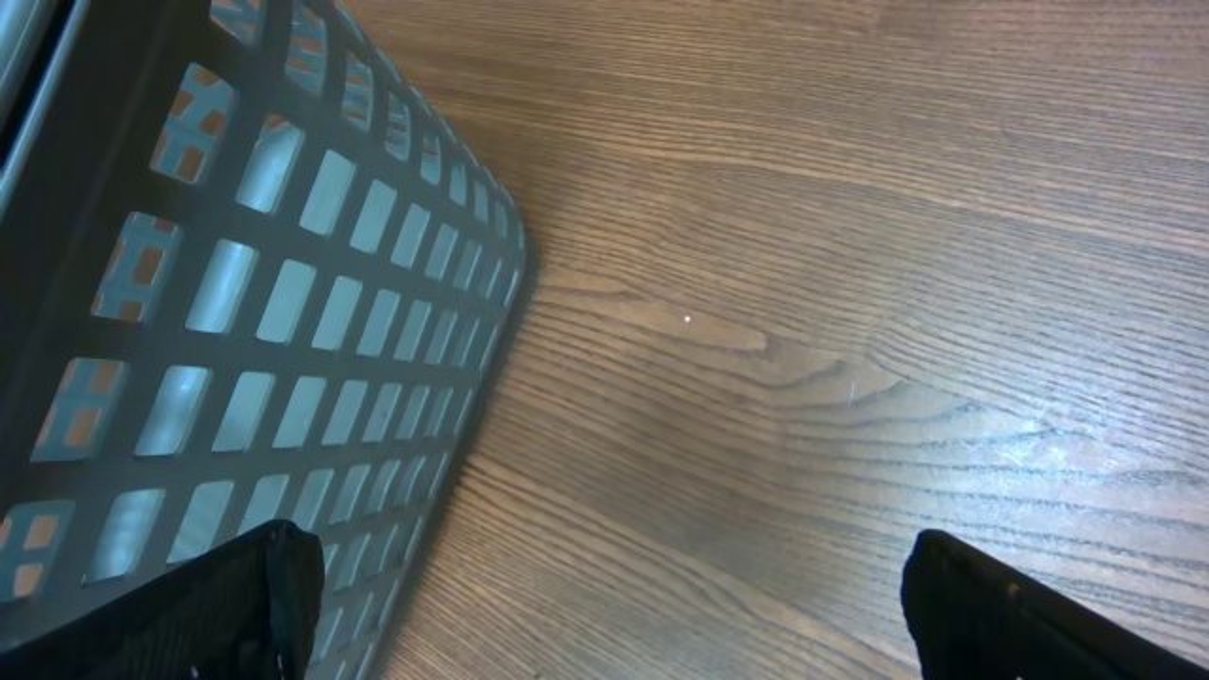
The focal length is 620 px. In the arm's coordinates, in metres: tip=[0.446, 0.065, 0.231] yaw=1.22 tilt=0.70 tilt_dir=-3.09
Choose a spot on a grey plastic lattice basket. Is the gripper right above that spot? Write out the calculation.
Grey plastic lattice basket: at (267, 265)
Going straight down, the gripper lands at: (750, 486)
Offset right in the image ≈ -0.116 m
Offset up in the image ≈ 0.069 m
Image right, in the arm's axes = (cos(yaw), sin(yaw)) = (cos(1.22), sin(1.22)) = (0.344, 0.939)
Image up, in the arm's axes = (-sin(yaw), cos(yaw)) = (-0.939, 0.344)
Move = offset right * image right + offset up * image up = -0.116 * (0.344, 0.939) + 0.069 * (-0.939, 0.344) = (-0.105, -0.085) m
New position = tip + move = (0.446, 0.065) + (-0.105, -0.085) = (0.341, -0.020) m
Length of the move = sqrt((-0.105)^2 + (-0.085)^2) = 0.135 m
Lined up (within 0.02 m)? 0.135 >= 0.02, so no
